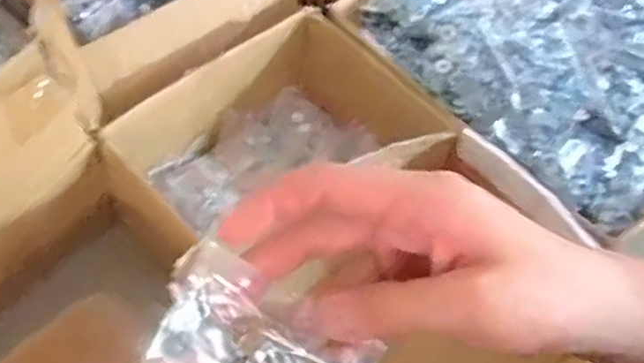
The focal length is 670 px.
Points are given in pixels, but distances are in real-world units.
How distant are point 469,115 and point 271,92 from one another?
18.5cm

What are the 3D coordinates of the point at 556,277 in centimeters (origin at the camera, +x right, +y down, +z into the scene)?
(8.4, 3.7, 26.5)

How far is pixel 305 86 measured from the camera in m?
0.67

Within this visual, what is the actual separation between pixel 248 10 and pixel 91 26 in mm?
154

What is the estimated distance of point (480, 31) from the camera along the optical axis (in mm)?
611

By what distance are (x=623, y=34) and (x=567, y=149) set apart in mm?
117

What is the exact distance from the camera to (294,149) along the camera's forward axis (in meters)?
0.66

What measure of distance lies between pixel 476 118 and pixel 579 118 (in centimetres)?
7.8

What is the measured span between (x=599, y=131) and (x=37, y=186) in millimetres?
449

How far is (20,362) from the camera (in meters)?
0.52

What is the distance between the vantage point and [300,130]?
0.67m

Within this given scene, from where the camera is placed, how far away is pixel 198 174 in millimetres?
608

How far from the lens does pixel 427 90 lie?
0.60 metres

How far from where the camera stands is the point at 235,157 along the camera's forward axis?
0.64 m

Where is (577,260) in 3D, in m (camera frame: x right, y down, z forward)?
(0.094, 0.031, 0.274)

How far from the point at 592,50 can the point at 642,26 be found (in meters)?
0.04

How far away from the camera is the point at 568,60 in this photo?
0.59 metres

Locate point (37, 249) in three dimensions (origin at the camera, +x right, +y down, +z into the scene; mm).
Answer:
(-245, 58, 541)
